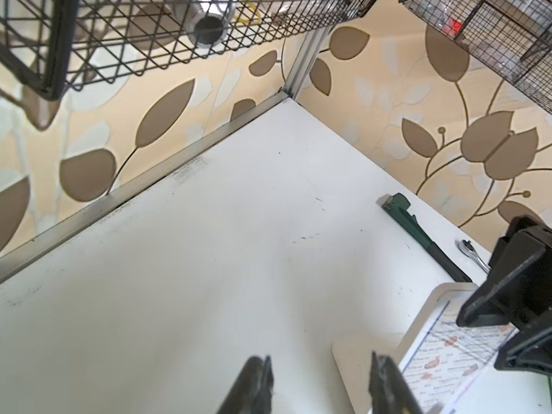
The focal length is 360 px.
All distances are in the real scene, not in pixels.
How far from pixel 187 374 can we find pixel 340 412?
183 millimetres

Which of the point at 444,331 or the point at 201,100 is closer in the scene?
the point at 444,331

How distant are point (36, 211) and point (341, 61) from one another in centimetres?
64.9

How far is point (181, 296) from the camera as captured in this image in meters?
0.451

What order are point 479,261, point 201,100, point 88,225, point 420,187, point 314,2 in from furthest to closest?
1. point 420,187
2. point 479,261
3. point 201,100
4. point 88,225
5. point 314,2

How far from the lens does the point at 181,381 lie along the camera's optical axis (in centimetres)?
39.9

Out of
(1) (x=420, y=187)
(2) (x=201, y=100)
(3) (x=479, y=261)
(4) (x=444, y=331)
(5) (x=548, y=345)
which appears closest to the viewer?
(5) (x=548, y=345)

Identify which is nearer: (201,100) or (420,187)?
(201,100)

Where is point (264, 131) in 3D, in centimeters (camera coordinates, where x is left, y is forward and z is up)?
(1.9, 71.3, 14.5)

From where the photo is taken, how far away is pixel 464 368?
0.405m

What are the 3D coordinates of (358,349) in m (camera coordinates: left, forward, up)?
(-0.117, 0.492, -0.181)

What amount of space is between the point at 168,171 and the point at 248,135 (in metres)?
0.175

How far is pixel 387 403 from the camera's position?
3.01 inches

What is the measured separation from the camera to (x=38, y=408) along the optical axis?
349 mm

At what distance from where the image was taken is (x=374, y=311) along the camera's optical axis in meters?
0.544

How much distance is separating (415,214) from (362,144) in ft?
0.762

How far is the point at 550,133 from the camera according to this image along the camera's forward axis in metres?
0.658

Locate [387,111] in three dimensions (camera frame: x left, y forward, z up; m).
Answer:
(-0.271, 0.804, 0.215)

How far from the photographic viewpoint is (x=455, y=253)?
707 mm

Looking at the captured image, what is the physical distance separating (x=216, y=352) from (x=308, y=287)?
0.156m

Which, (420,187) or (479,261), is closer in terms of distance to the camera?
(479,261)

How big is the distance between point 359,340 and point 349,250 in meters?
0.144

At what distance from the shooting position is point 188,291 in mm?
459
